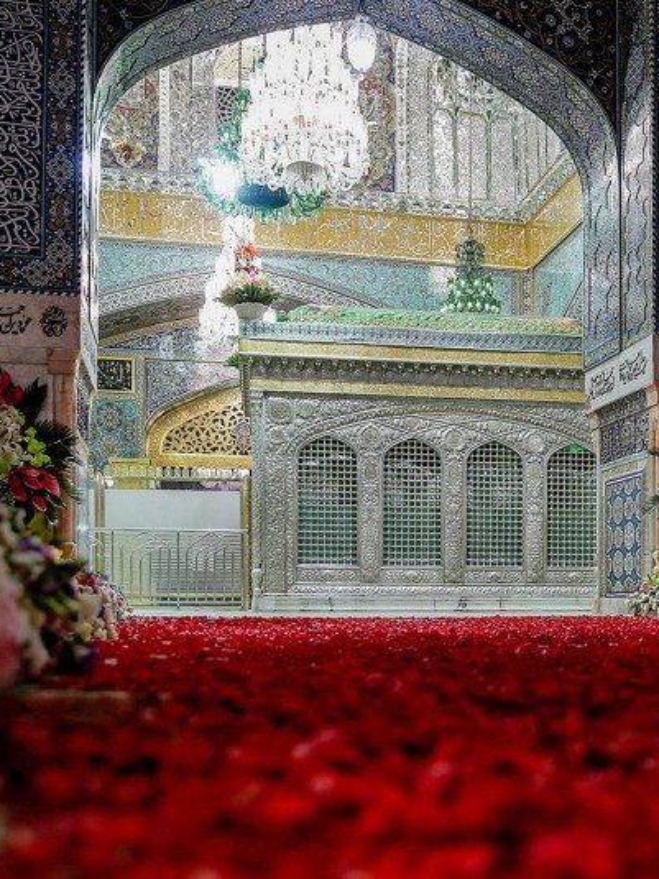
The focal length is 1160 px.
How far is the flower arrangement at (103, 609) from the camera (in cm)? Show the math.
Endpoints: (87, 570), (112, 640)
Physical size ≈ 25.2 cm
Apparent size = √((112 - 87)² + (640 - 570)²) = 74 px
Distance = focal length · physical size / apparent size = 1160 · 25.2 / 74 = 395.0 cm
